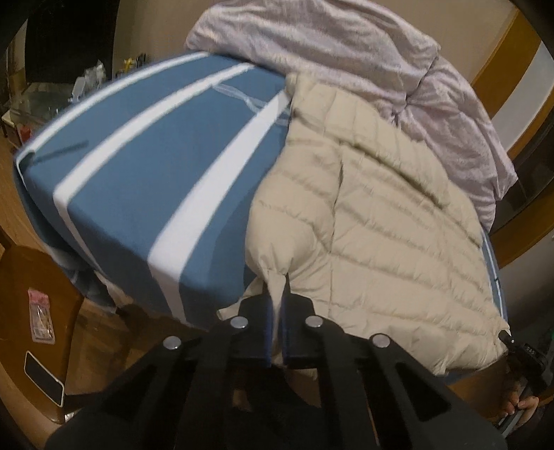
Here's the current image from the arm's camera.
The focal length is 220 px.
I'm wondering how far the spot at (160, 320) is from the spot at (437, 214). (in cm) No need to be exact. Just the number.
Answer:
90
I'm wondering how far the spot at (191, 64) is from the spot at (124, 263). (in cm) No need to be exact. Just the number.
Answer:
42
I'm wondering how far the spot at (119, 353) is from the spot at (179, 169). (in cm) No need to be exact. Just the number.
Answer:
82
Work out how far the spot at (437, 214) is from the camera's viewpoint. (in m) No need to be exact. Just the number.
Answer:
0.27
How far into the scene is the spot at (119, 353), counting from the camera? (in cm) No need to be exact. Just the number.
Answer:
54
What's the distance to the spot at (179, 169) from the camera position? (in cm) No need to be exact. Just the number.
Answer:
18
